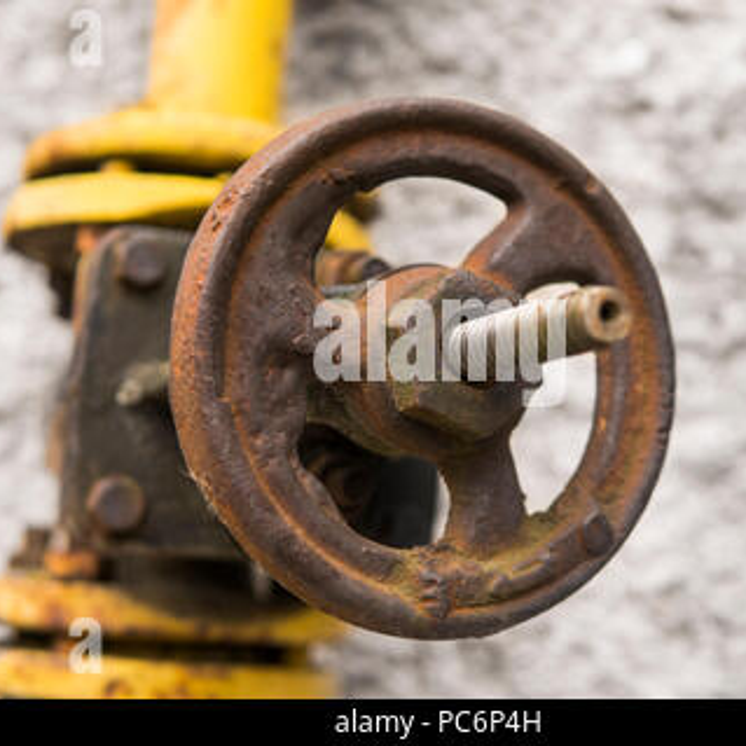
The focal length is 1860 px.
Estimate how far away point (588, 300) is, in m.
0.53
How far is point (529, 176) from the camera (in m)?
0.64
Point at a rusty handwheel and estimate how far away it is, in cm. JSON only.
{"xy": [284, 389], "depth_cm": 60.2}
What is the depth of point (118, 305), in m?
0.73
